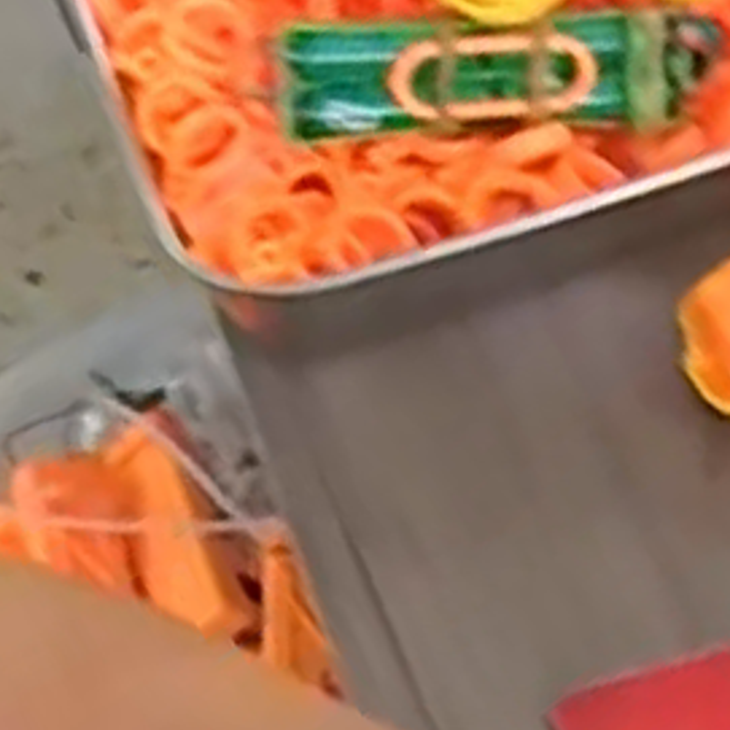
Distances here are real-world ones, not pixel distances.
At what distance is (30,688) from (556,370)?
7.84 inches

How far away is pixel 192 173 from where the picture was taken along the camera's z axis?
17.43 inches

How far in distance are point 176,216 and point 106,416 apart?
0.272 meters

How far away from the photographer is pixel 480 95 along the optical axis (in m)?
0.439

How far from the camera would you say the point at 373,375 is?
1.504 feet

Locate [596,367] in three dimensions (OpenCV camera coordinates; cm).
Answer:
(6.3, 0.1, 44.9)

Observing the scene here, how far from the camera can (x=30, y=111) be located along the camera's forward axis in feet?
5.081

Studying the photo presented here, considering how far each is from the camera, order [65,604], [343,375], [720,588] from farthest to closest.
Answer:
[343,375], [720,588], [65,604]

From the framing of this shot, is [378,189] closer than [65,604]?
No

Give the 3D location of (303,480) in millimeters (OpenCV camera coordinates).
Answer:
(-16, 30, 446)

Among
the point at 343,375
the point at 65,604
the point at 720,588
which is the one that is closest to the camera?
the point at 65,604

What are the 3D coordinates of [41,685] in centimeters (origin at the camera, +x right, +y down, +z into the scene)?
(-5.5, 5.4, 29.5)

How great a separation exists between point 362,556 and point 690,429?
0.092 meters

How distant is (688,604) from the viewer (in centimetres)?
40.7

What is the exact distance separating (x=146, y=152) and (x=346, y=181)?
0.179 feet

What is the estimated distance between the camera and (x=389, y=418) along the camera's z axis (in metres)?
0.453

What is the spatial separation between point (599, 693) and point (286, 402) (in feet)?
0.385

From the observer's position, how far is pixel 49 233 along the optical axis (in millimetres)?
1382

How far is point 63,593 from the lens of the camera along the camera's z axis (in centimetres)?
31.1

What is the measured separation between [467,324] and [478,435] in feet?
0.110

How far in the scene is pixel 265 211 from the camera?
1.422 ft
